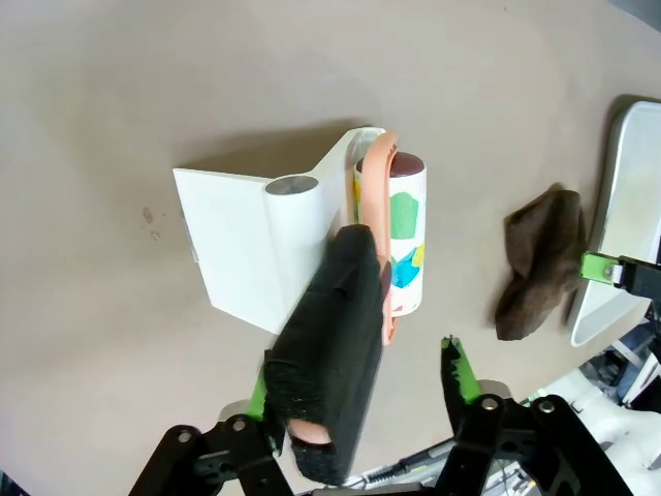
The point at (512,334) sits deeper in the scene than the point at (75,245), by 16.0 centimetres.
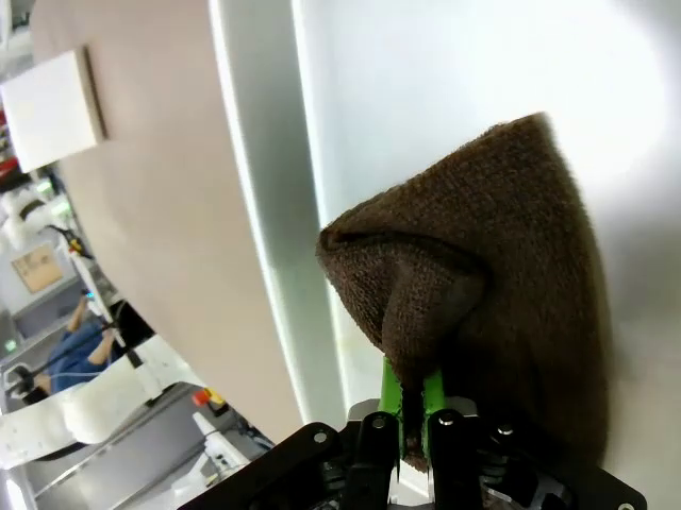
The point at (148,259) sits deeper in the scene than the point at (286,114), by 26.6 centimetres.
